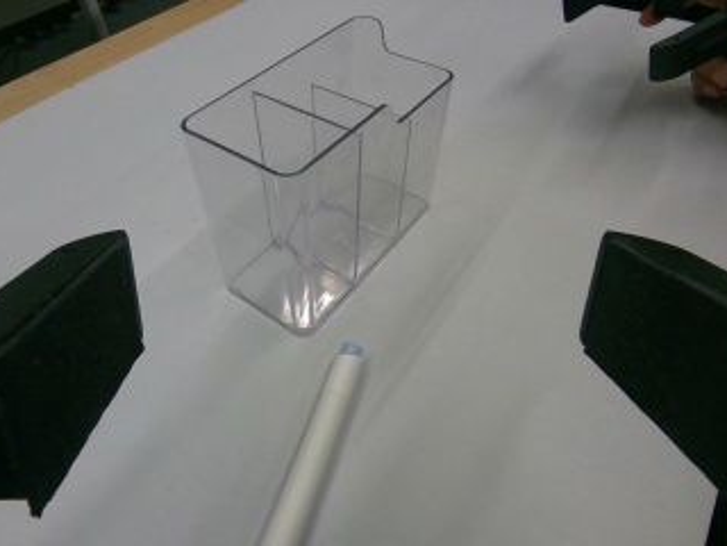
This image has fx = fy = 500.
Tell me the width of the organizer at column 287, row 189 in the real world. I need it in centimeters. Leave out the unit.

14.2

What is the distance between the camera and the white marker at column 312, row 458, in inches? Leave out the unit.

7.9

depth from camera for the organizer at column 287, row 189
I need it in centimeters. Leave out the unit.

18.1

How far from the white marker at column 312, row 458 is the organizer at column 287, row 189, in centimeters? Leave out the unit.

10.8

